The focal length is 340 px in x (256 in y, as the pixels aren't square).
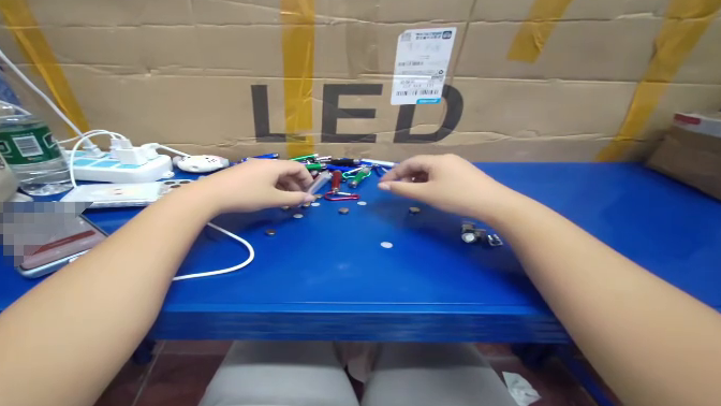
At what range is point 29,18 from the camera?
370 mm

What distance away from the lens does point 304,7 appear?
429mm

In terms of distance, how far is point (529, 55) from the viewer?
1.713ft

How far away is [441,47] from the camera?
1.633 feet

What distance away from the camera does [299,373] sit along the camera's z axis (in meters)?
0.44

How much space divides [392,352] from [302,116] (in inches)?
20.05

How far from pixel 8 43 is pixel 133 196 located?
35.6cm

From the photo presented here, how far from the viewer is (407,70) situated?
0.51 meters

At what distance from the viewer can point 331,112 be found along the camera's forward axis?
1.761 feet

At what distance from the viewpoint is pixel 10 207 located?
0.29 meters

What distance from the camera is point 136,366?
898 millimetres

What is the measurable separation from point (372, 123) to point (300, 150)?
131 mm

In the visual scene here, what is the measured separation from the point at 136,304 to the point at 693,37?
0.78 m

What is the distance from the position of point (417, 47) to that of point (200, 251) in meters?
0.46

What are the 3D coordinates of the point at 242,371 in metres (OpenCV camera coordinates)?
(-0.156, 0.292, 0.427)

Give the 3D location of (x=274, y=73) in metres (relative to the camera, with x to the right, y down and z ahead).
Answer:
(-0.128, -0.254, 0.483)

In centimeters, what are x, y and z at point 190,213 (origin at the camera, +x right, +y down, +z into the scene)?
(-13.8, 1.1, 25.5)
